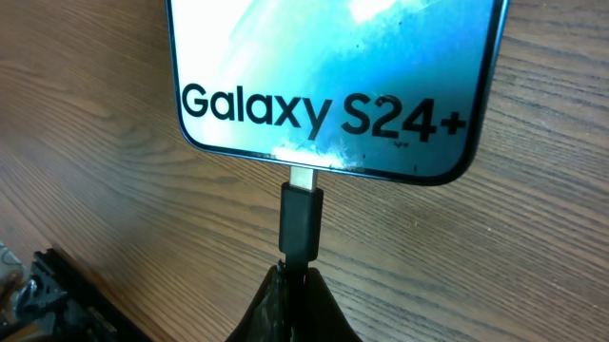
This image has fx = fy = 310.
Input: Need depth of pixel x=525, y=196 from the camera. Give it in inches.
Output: 7.1 inches
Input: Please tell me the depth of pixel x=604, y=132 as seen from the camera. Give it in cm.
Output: 16.5 centimetres
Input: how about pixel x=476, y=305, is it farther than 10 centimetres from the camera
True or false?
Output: true
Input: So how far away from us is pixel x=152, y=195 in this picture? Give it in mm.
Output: 316 millimetres
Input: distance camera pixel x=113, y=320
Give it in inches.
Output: 13.0 inches
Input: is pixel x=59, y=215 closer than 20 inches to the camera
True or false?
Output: true
